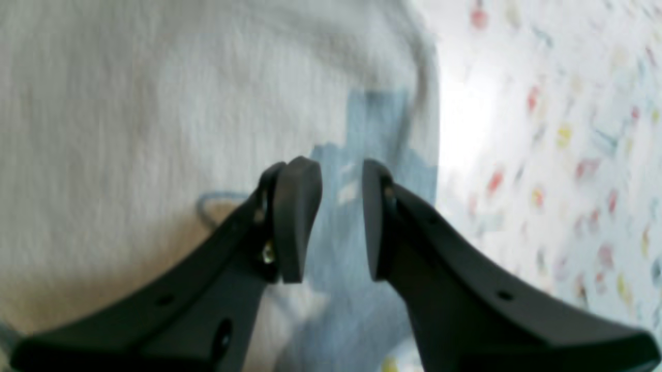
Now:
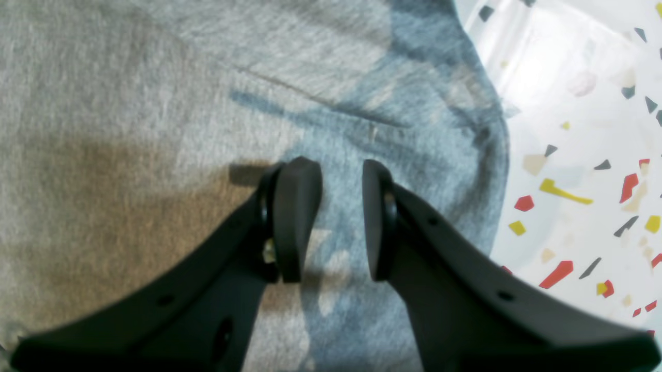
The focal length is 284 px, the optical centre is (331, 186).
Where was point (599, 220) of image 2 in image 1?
[523, 152]
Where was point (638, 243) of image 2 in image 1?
[557, 171]
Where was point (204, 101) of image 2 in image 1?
[211, 52]
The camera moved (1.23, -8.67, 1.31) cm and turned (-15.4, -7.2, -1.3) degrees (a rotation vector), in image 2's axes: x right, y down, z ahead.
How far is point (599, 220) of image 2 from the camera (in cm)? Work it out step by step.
Same point in image 1: (523, 152)
Lens distortion: small
Without the rotation = (523, 152) rotated by (15.4, 7.2, 1.3) degrees = (600, 67)
Shift in y = 67 − 220 = -153 px
Pixels from centre = 67 − 186 = -119 px
Depth = (focal length × move down − pixels from centre × move ahead) ÷ shift = (284 × (-8.67) − (-119) × 1.31) ÷ (-153) = (-2462.28 − (-155.89)) ÷ (-153) = -2306.39 ÷ (-153) = 15.1 cm
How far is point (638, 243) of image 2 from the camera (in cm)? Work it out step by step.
Same point in image 1: (557, 171)
Lens distortion: too large to triangulate
Depth ≈ 15.2 cm
